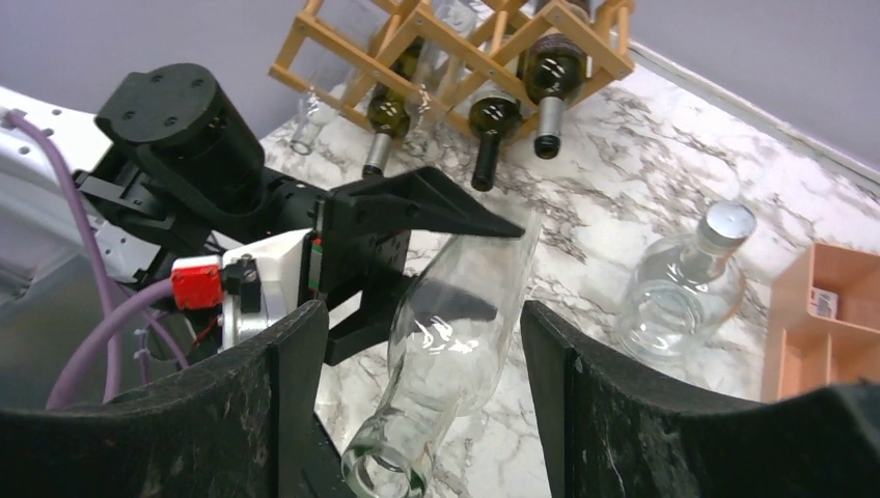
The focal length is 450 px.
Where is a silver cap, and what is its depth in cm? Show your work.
Location: (729, 223)
Edges: (715, 244), (741, 204)
Apparent span = sqrt((741 - 715)^2 + (244 - 204)^2) = 48 px
True span: about 3.5 cm
Depth = focal length * true span / apparent span = 450 * 3.5 / 48 = 32.8 cm
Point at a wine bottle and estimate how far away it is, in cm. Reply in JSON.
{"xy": [386, 108], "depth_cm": 62.8}
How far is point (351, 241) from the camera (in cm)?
25.6
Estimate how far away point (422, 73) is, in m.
0.58
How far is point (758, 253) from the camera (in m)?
0.54
